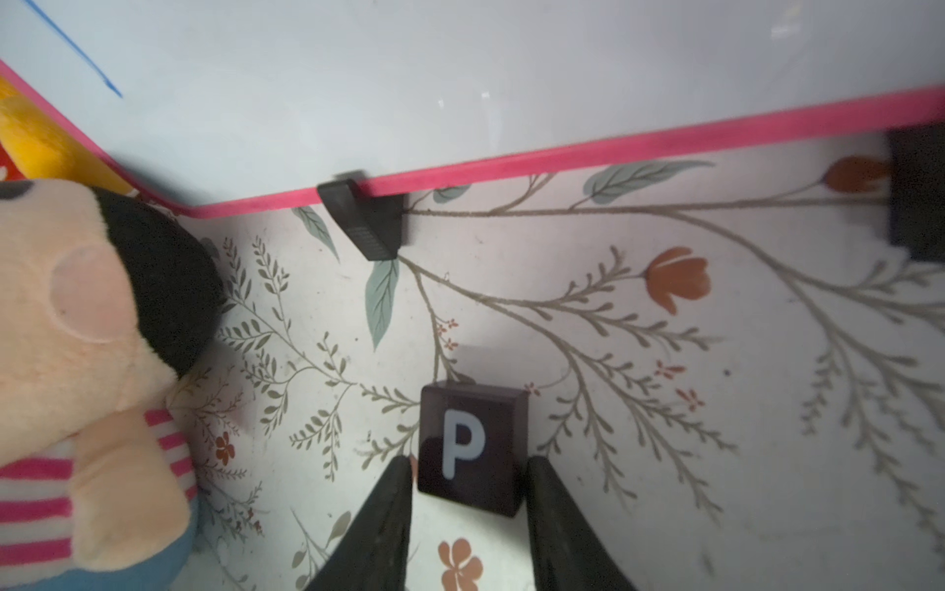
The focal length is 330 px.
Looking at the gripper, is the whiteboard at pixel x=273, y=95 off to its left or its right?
Left
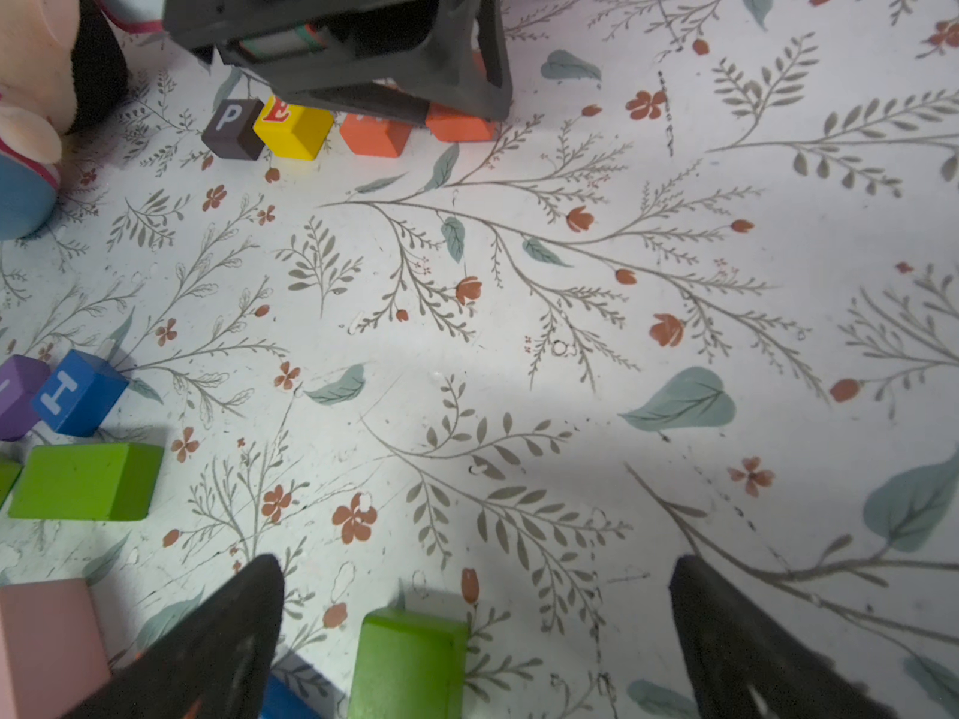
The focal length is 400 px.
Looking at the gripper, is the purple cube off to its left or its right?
Left
